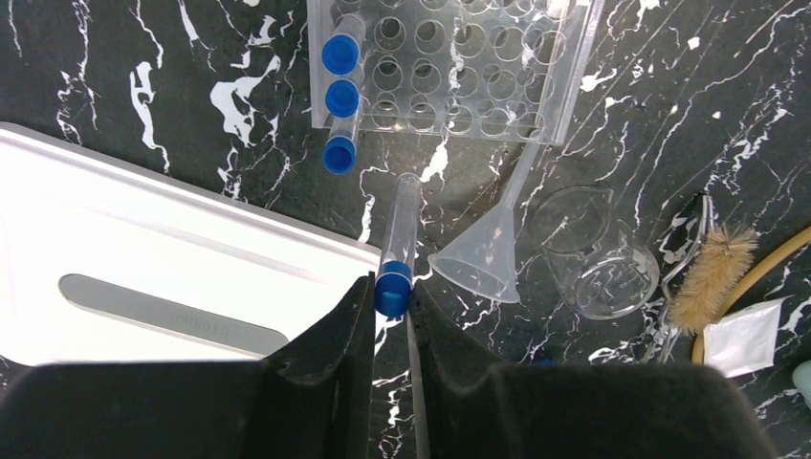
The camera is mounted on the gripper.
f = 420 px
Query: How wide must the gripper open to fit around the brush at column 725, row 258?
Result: 29 mm
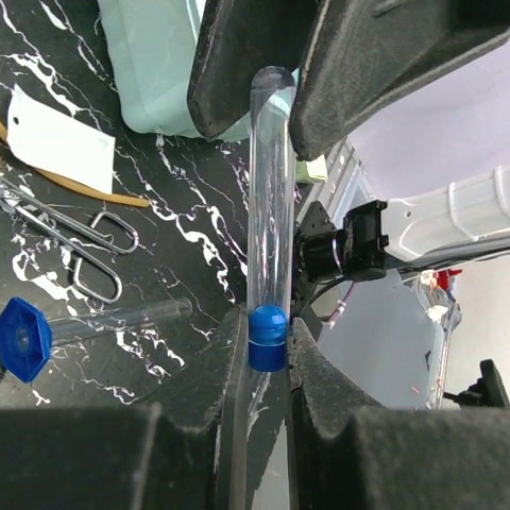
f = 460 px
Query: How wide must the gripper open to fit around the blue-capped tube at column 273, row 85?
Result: 12 mm
